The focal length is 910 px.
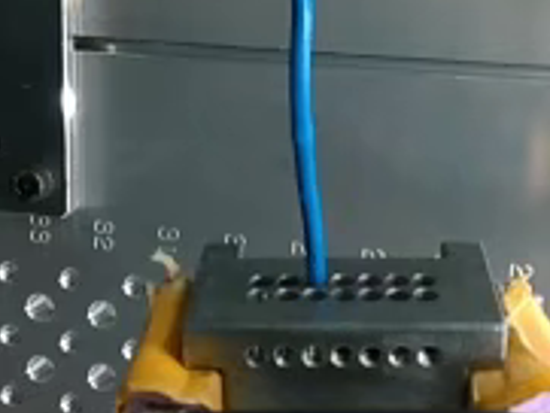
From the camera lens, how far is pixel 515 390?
0.113 metres

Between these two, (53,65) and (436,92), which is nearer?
(436,92)

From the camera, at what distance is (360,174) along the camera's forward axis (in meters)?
0.246

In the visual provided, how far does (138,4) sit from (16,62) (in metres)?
0.039

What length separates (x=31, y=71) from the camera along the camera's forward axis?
25.9cm

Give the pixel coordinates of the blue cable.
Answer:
(299, 37)

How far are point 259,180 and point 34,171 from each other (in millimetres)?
64

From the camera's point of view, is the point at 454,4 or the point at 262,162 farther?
the point at 262,162

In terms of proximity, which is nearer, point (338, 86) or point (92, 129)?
point (338, 86)

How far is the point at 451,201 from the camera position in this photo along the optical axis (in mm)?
241

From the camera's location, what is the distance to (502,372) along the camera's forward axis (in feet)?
0.382

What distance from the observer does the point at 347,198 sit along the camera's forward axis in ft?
0.815

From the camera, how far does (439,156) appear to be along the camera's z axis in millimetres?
239

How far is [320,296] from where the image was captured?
123 millimetres

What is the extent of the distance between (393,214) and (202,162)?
55 millimetres

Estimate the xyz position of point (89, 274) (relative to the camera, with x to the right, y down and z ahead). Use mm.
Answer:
(-55, 20, 274)

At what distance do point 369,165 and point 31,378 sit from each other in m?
0.126

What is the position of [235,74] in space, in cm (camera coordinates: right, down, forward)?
(-1.1, -3.6, 24.8)
